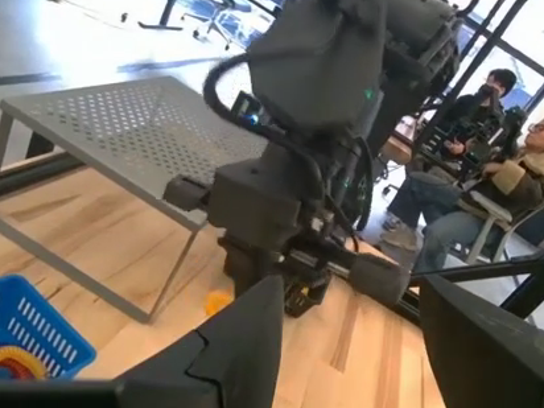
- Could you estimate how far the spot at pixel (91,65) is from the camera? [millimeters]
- 3203 mm
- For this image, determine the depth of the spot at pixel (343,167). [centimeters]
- 28.1 cm
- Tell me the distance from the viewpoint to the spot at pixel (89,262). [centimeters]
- 53.5 cm
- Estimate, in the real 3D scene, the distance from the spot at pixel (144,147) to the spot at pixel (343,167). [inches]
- 11.6 in
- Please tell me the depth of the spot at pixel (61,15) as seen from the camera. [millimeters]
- 3712 mm
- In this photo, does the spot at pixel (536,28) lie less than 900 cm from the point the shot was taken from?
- yes
